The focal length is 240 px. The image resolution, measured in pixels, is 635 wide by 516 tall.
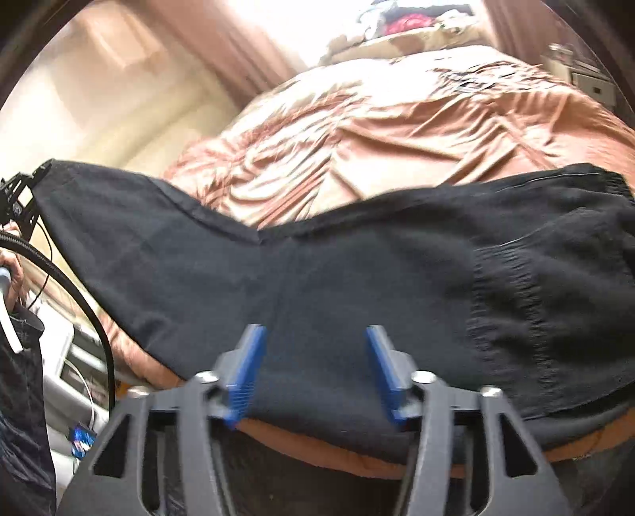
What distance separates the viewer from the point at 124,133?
0.783m

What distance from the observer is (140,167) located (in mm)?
858

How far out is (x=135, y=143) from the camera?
32.79 inches

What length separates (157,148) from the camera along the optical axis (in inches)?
36.41

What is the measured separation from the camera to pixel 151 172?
897 millimetres

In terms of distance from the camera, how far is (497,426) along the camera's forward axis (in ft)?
0.142
